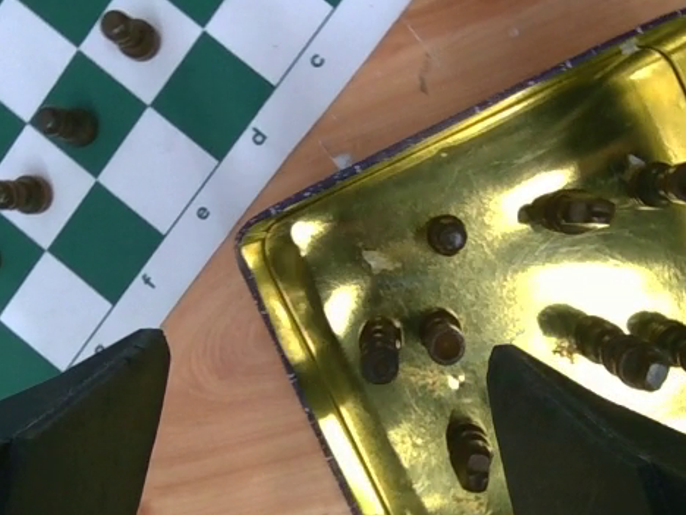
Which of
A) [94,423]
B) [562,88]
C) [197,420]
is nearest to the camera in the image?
[94,423]

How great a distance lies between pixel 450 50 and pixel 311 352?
0.422 ft

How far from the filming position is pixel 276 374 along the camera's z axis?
0.850 feet

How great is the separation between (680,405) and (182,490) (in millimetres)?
205

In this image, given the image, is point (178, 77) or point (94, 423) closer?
point (94, 423)

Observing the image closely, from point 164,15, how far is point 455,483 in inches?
8.66

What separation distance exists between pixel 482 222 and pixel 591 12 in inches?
3.45

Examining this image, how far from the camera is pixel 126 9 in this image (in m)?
0.25

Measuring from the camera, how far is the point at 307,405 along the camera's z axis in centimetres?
20.8

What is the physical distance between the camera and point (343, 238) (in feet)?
0.82

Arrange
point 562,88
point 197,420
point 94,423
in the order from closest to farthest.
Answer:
point 94,423, point 562,88, point 197,420

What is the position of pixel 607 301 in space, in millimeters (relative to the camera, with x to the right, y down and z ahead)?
(102, 17, 245)

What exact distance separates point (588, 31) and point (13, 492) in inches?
9.45

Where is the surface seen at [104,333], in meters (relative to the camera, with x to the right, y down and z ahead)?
(-0.100, 0.032, 0.261)

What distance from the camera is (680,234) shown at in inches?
9.49

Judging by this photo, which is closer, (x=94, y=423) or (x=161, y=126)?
(x=94, y=423)

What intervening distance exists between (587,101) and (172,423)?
20.8 centimetres

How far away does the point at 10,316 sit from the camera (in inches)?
10.34

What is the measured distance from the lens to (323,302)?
253 millimetres

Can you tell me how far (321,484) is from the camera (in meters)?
0.26

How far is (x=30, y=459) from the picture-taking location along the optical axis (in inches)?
3.19

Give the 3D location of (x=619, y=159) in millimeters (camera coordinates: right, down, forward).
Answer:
(103, -37, 240)
